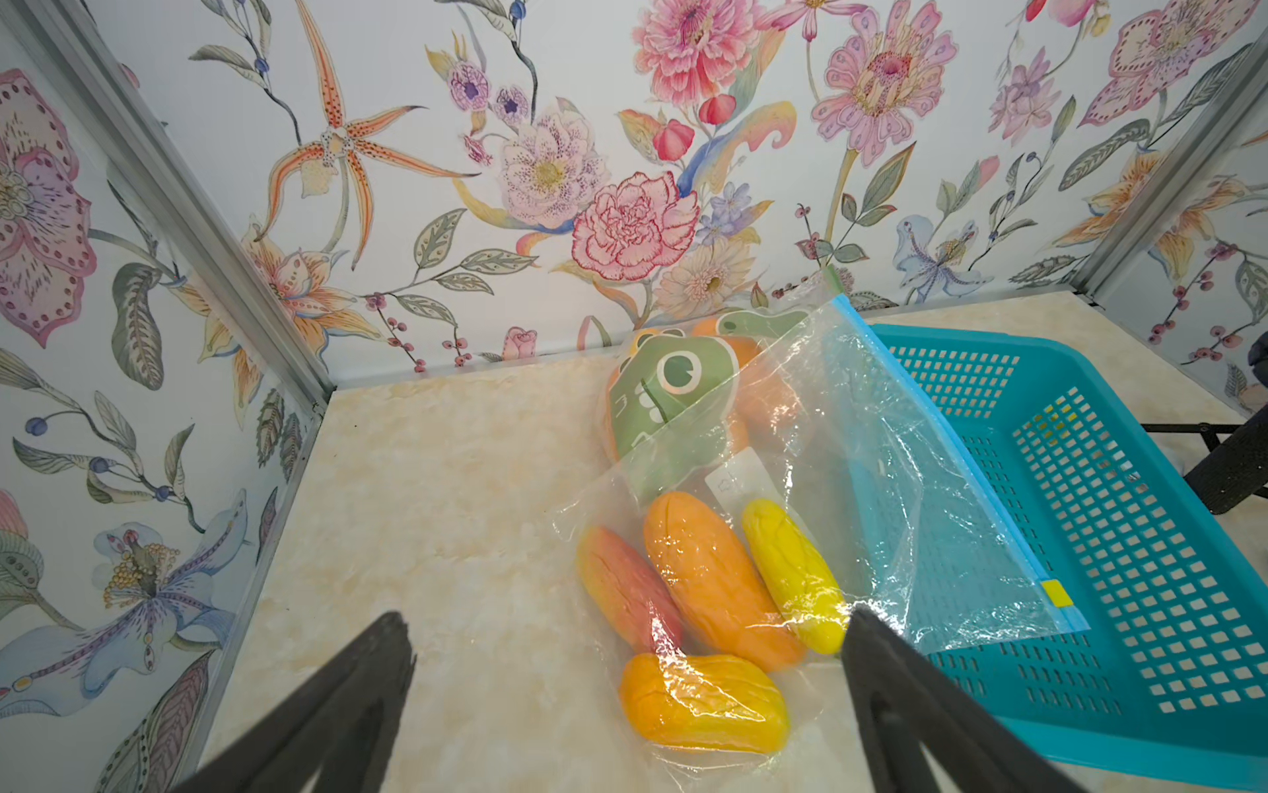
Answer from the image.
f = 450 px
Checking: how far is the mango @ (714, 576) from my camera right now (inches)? Roughly 13.7 in.
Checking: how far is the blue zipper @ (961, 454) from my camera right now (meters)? Roughly 0.320 m.
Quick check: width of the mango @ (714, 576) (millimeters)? Roughly 66 mm.
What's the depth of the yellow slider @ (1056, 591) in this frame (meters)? Roughly 0.264 m.
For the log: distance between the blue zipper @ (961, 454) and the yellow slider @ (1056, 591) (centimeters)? Roughly 8.9 cm.
